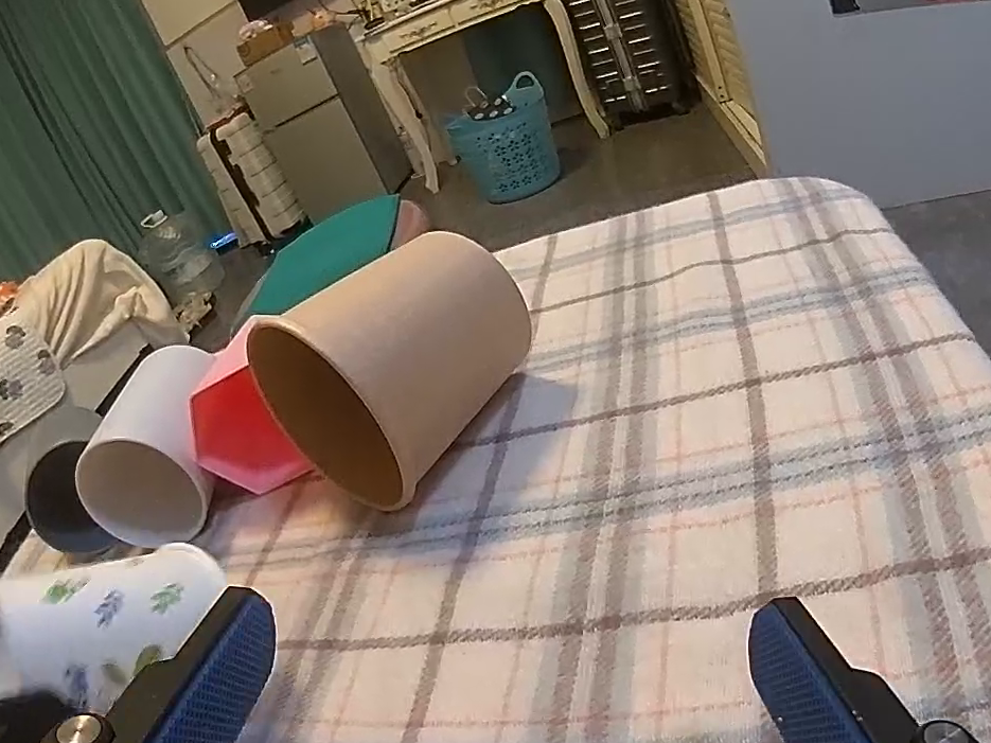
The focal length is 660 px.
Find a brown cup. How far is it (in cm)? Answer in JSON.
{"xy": [376, 372], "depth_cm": 20.8}
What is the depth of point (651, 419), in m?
0.235
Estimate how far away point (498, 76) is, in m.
2.417
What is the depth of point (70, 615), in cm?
14.6
